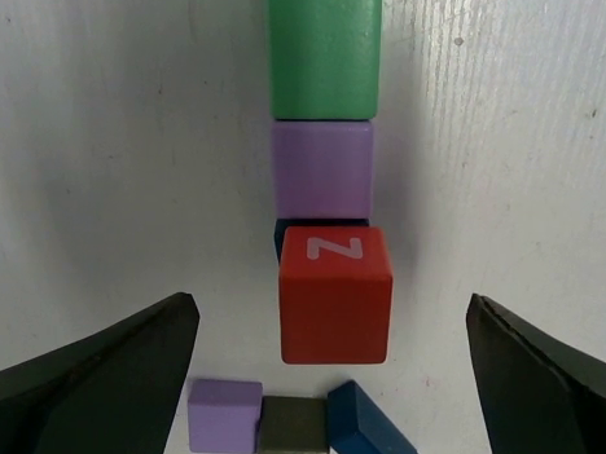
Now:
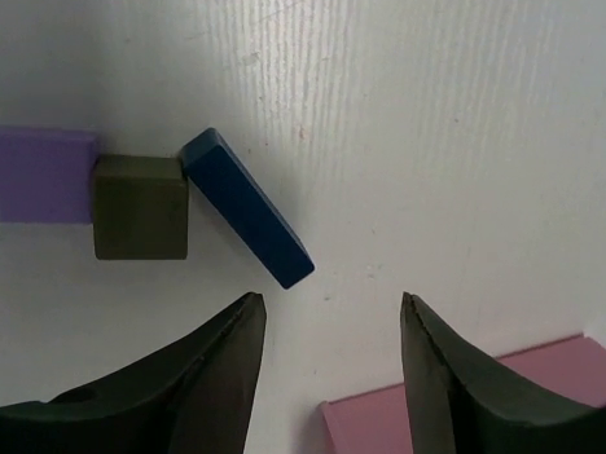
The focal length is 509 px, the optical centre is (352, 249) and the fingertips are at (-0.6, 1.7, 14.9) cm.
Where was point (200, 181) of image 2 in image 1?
[339, 451]
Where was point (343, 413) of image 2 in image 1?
out of view
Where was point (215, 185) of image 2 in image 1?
out of view
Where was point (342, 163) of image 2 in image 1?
[462, 404]
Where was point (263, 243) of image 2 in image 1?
out of view
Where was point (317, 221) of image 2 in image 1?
[435, 442]
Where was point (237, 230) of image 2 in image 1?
out of view
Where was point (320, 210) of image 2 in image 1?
[438, 435]
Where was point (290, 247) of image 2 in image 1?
out of view
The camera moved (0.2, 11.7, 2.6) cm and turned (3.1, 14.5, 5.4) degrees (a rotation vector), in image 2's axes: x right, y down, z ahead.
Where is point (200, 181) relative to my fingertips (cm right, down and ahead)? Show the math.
Same point in image 1: (339, 451)
Lens distortion: small
With the camera's turn undone = (339, 451) rotated by (-3.1, -14.5, -5.4) degrees = (227, 498)
Shift in y = 498 − 181 = 317 px
Pixels from centre = 498 − 249 = 249 px
Depth = (focal length × move down − pixels from centre × move ahead) ÷ shift = (509 × 11.7 − 249 × 2.6) ÷ 317 = (5955.3 − 647.4) ÷ 317 = 5307.9 ÷ 317 = 16.7 cm
Right of the camera = (x − centre x) × depth ÷ focal length = (200 − 352) × 16.7 ÷ 509 = -5.0 cm
Down from the camera = (y − centre y) × depth ÷ focal length = (181 − 249) × 16.7 ÷ 509 = -2.2 cm
From the fingertips = (right, down, depth) − fingertips = (-5.0, -2.2, 16.7) − (-0.6, 1.7, 14.9) = (-4.4, -3.9, 1.8) cm
Would closing now pinch that exact spot? no
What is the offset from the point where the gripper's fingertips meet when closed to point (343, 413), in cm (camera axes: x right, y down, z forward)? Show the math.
Same point in image 1: out of view, so can't triangulate
Depth ≈ 25.4 cm
Right of the camera = (x − centre x) × depth ÷ focal length = (343 − 352) × 25.4 ÷ 509 = -0.4 cm
Down from the camera = (y − centre y) × depth ÷ focal length = (413 − 249) × 25.4 ÷ 509 = 8.2 cm
From the fingertips = (right, down, depth) − fingertips = (-0.4, 8.2, 25.4) − (-0.6, 1.7, 14.9) = (0.2, 6.5, 10.5) cm
Would closing now pinch that exact spot? no
